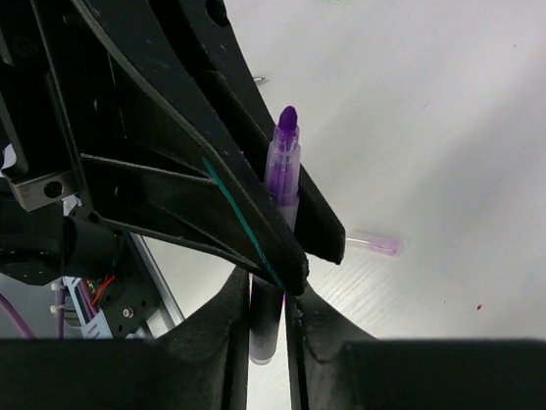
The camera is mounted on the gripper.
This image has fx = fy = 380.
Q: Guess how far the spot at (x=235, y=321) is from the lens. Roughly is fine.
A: About 89 millimetres.
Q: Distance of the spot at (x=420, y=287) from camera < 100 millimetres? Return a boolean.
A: False
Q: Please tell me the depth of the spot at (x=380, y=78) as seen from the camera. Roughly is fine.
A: About 338 millimetres.
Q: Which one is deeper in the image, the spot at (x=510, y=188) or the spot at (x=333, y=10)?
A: The spot at (x=333, y=10).
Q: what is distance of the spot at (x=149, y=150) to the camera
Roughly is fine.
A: About 116 millimetres.
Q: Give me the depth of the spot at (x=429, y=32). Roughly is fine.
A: About 326 millimetres.
